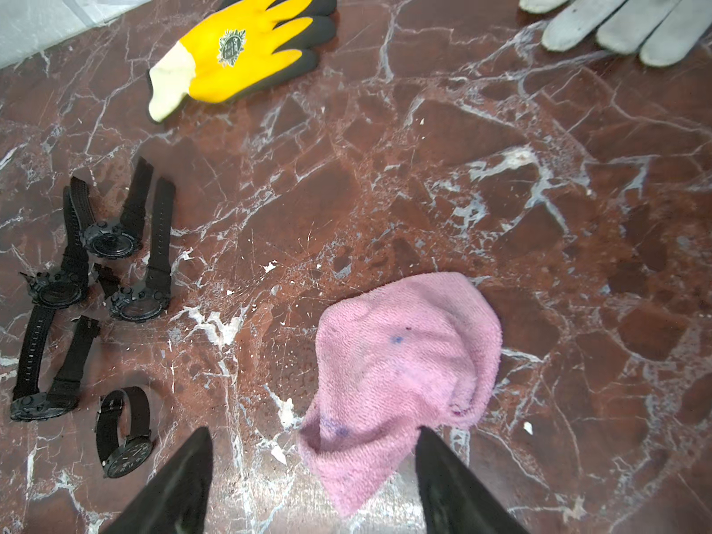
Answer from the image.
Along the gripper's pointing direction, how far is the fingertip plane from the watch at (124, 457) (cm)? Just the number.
11.3
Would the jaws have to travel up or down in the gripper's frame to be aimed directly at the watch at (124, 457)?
down
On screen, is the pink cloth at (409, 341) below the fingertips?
No
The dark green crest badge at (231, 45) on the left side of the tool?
Yes
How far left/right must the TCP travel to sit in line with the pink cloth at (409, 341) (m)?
0.069 to the right
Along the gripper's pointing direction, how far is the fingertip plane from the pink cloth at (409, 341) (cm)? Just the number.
11.0
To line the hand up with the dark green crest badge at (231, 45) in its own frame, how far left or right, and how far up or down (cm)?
9.6 to the left, 14.8 up
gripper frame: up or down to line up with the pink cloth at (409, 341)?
down
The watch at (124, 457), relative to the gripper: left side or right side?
left
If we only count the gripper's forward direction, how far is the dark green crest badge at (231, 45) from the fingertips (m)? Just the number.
0.351
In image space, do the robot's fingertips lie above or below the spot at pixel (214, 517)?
Above
